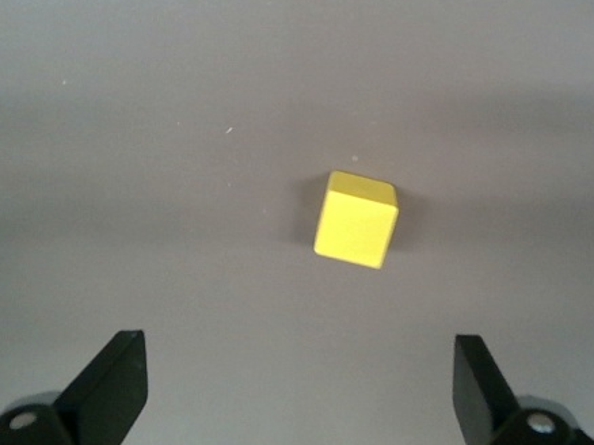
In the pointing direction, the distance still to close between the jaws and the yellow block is 8.0 inches.
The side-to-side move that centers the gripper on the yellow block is 1.0 inches right.
